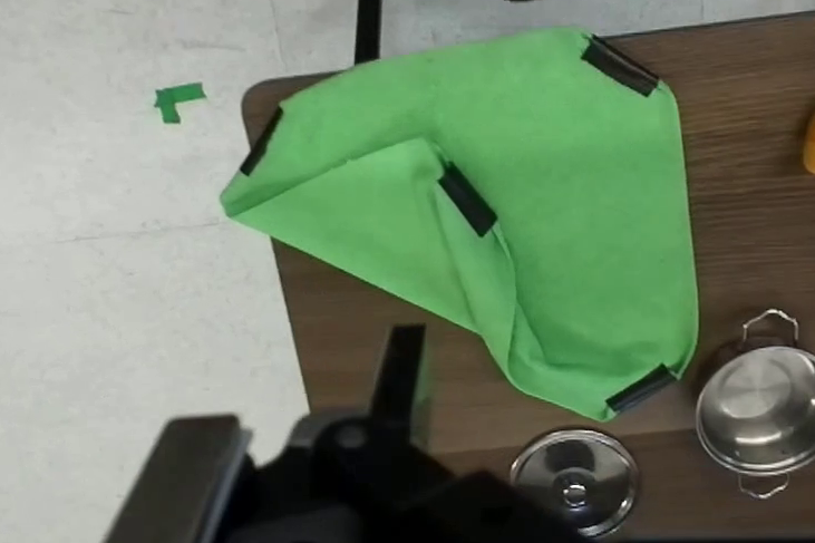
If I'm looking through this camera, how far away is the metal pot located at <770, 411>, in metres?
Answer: about 0.574m
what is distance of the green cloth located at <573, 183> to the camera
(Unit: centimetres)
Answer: about 51.4cm
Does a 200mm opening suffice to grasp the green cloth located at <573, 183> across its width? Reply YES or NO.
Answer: NO
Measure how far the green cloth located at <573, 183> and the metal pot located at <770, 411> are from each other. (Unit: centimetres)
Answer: about 21.9cm
